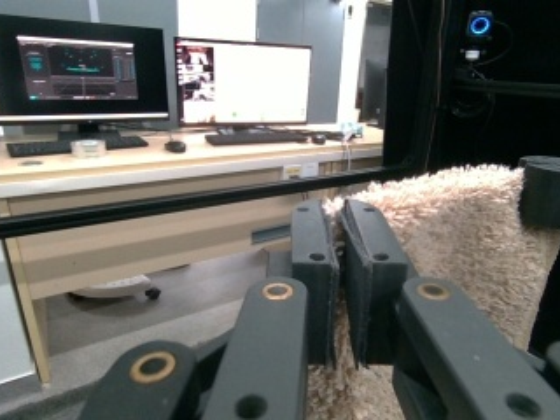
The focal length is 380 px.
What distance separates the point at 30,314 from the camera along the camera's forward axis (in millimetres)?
1222

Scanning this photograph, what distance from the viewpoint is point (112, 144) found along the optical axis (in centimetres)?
138.8

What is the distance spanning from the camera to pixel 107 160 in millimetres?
1241

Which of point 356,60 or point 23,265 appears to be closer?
point 23,265

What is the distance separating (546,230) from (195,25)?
2.38 metres

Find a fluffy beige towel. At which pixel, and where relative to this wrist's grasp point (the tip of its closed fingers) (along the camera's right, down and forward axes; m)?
(455,230), offset (0.059, 0.001, 0.041)

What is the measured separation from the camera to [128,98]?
4.951 feet

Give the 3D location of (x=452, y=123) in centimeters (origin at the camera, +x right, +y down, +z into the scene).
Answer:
(63.8, -32.0, 137.8)

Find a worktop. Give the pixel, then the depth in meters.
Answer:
(188, 161), 1.308 meters

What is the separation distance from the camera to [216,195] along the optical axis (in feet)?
3.43

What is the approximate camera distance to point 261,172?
4.743 feet

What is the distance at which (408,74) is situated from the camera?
1.30 metres

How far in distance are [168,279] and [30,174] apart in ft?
3.20

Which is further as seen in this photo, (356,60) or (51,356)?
(356,60)

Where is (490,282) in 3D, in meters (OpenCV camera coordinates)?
(0.091, 0.032, 0.161)

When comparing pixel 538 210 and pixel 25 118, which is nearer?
pixel 538 210

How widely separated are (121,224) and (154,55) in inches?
27.17

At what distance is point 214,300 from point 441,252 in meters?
1.72

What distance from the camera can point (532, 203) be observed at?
147 mm
